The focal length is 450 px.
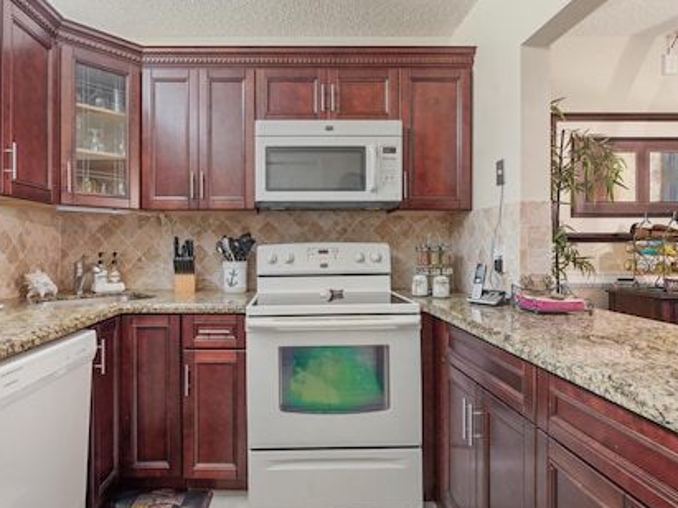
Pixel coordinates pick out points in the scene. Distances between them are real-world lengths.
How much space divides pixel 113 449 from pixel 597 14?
11.9ft

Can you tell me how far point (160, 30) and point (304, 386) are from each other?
218 cm

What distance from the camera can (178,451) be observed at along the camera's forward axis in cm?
206

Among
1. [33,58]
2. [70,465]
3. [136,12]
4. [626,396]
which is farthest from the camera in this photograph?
[136,12]

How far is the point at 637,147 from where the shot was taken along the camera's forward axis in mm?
3171

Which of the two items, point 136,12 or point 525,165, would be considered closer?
point 525,165

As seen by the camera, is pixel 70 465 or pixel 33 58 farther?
pixel 33 58

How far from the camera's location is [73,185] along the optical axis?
6.89ft

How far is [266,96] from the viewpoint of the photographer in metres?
2.37

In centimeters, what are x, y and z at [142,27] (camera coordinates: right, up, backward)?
(-115, 133, -252)

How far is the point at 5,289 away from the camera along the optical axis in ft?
6.70

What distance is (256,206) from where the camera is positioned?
7.94 feet

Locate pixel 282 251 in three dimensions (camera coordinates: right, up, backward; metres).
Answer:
(-0.32, 0.01, -2.44)

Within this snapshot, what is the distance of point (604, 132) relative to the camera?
3165 mm

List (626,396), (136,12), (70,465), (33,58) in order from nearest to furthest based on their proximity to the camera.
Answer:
(626,396)
(70,465)
(33,58)
(136,12)

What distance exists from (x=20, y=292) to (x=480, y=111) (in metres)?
2.52

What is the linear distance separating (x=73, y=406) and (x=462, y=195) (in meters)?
2.06

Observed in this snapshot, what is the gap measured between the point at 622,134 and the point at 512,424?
8.45 ft

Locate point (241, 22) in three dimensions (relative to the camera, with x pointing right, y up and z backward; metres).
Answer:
(-0.56, 1.31, -2.49)

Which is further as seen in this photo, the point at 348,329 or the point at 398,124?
the point at 398,124

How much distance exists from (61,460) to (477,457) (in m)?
1.42

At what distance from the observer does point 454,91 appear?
250cm

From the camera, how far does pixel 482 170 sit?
2.38 metres
